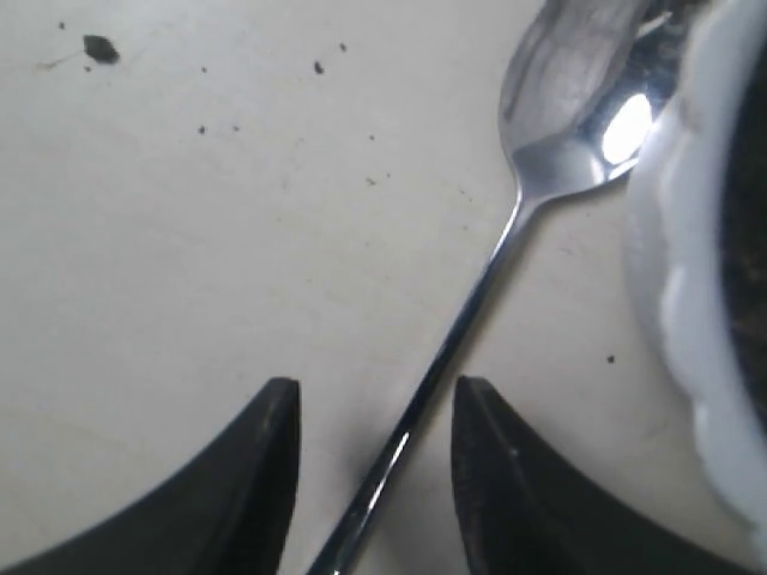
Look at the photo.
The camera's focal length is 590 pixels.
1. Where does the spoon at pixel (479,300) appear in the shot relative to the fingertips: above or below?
above
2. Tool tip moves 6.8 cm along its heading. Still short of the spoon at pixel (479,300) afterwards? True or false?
false
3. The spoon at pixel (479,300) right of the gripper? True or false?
true
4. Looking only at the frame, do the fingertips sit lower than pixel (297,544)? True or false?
false
